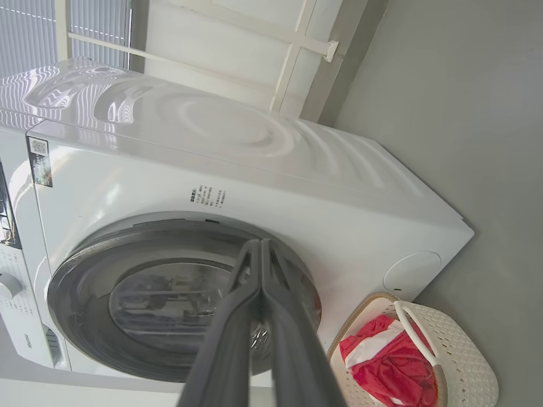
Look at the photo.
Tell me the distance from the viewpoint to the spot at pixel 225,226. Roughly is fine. 393 millimetres
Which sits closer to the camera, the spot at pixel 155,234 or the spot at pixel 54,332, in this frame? the spot at pixel 155,234
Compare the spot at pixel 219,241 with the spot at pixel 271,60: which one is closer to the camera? the spot at pixel 219,241
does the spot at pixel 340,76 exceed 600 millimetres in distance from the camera yep
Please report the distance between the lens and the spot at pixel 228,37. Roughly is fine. 1164 millimetres
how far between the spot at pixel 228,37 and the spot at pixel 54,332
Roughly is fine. 1174 millimetres
